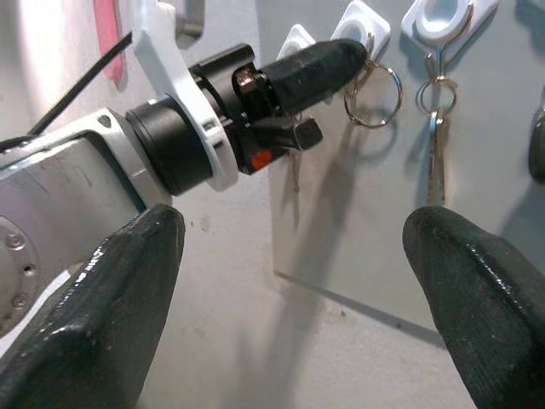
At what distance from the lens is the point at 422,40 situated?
0.192 m

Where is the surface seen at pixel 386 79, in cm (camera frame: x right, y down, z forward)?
(7.3, -7.6, 21.8)

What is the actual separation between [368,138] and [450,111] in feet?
0.192

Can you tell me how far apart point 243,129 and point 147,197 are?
0.058 metres

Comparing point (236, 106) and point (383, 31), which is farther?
point (383, 31)

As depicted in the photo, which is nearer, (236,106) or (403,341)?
(236,106)

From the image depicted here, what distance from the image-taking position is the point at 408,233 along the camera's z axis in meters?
0.101

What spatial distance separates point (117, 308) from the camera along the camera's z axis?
0.060 m

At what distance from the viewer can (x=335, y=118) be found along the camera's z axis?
25.9 cm

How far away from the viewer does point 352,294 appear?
280 millimetres

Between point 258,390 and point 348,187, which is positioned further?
point 258,390

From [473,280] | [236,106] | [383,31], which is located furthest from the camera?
[383,31]

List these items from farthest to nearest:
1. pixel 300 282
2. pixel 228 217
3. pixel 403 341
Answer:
pixel 228 217, pixel 300 282, pixel 403 341

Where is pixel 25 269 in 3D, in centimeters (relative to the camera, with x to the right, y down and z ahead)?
(-8.9, 2.5, 12.4)

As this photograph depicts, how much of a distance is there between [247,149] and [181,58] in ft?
0.176

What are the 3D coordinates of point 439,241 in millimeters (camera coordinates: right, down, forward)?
(40, 10, 82)

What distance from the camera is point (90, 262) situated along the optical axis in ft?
0.218

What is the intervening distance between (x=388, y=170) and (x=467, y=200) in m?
0.052

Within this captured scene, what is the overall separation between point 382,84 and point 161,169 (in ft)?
0.488

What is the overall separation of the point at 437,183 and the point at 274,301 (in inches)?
9.13

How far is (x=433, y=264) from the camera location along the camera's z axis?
0.086 m

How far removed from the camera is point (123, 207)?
15.1 centimetres

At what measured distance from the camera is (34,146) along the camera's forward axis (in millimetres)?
131
